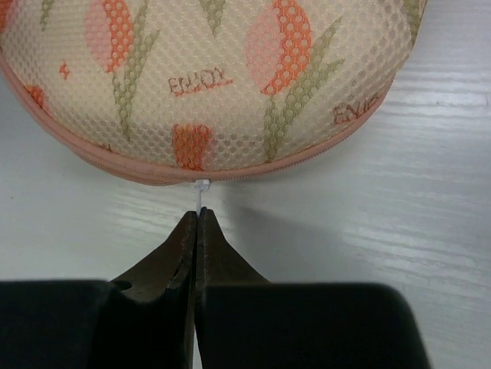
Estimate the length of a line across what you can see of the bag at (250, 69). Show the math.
Actual size ≈ 15.7 cm
Opposite edges: (1, 69), (398, 69)
Apparent size = 398 − 1 = 397 px
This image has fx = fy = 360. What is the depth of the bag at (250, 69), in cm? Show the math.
Depth = focal length × actual size / apparent size = 360 × 15.7 / 397 = 14.2 cm
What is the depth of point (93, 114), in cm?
14.0
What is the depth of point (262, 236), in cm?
16.9
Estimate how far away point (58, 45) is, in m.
0.14
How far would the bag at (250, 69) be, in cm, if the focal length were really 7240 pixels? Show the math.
Depth = focal length × actual size / apparent size = 7240 × 15.7 / 397 = 286.3 cm
